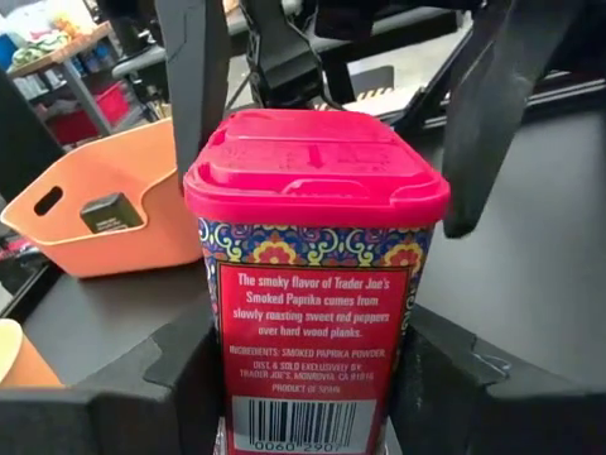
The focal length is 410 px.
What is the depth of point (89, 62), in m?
3.21
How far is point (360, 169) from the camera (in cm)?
7.2
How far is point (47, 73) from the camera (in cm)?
325.7
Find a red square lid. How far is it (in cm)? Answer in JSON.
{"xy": [299, 168], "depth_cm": 7.2}
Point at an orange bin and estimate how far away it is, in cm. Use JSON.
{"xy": [125, 163], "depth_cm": 58.6}
